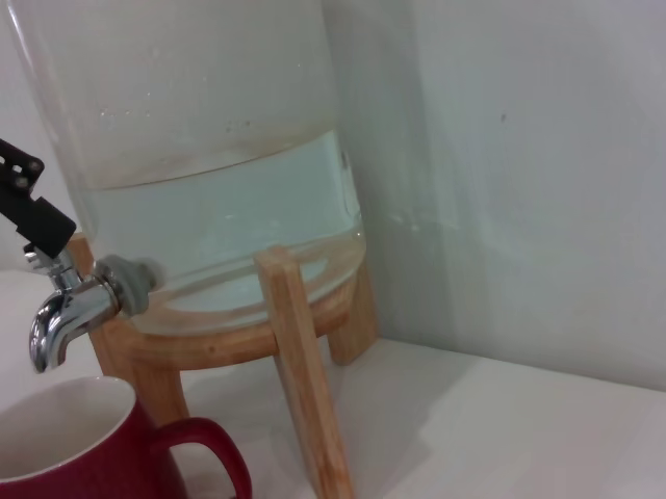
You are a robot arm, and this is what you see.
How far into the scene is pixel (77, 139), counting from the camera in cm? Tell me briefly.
Around 29.9 cm.

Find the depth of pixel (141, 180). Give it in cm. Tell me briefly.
Close to 29.4 cm.

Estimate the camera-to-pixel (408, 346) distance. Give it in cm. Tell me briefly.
That's 47.5 cm.

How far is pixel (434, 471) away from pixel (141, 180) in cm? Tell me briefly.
Roughly 21.6 cm in a straight line.

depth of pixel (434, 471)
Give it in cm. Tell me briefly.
About 34.5 cm from the camera.

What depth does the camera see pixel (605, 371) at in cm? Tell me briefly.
Looks like 39.6 cm.

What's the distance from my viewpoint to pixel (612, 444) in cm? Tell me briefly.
34.0 cm or so.

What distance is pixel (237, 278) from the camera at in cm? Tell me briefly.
The camera is 30.7 cm from pixel (237, 278).

